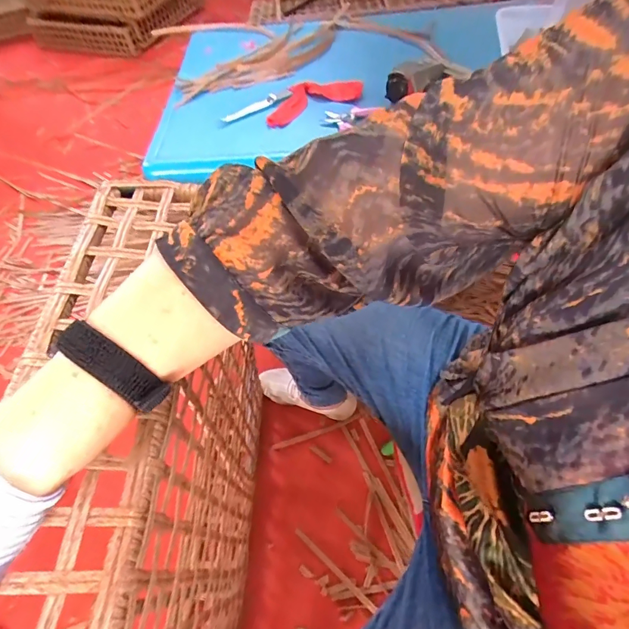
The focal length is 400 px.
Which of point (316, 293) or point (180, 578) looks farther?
point (180, 578)

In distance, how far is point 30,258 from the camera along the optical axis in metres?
1.359

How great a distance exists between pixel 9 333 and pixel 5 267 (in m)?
0.293

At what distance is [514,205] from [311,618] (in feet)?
2.945

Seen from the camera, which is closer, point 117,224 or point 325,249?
point 325,249

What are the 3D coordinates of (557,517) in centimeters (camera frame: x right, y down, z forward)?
(13.2, 11.0, 21.6)

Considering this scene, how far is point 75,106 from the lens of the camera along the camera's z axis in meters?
1.871

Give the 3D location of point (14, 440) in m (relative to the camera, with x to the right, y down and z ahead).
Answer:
(-0.156, 0.066, 0.207)

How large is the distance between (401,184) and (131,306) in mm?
164

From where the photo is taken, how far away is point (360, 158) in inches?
8.67

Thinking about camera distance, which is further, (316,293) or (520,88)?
(316,293)

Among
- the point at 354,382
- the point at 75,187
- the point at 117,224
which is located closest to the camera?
the point at 117,224

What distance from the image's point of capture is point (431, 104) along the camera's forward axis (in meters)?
0.204

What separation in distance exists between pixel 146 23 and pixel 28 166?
3.599 ft

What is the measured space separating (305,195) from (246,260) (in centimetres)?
5.1

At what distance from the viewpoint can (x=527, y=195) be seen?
0.633 ft

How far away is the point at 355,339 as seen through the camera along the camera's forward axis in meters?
0.511

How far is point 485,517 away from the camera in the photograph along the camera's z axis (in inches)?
11.96

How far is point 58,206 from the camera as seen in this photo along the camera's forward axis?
151.7 centimetres

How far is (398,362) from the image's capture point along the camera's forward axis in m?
0.511

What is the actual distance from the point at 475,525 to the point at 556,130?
0.281 metres

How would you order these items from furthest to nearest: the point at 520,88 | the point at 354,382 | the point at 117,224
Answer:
the point at 354,382 → the point at 117,224 → the point at 520,88

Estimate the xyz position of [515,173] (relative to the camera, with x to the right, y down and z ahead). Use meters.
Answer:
(0.094, -0.066, 0.187)
